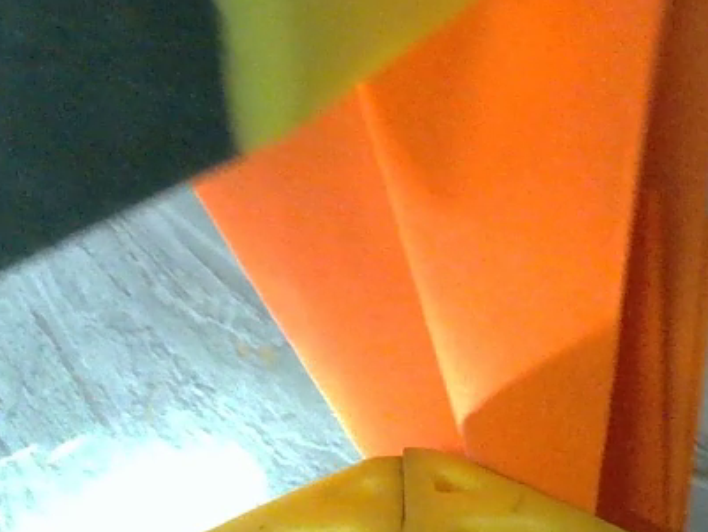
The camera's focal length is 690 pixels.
what depth is point (657, 179) at
(Unit: mm)
Answer:
69
what depth is point (585, 329) at
(Unit: mm)
Answer:
78
what depth is point (113, 407) at
(Unit: mm)
Answer:
179
what depth is point (398, 494) at
(Unit: mm)
Answer:
80
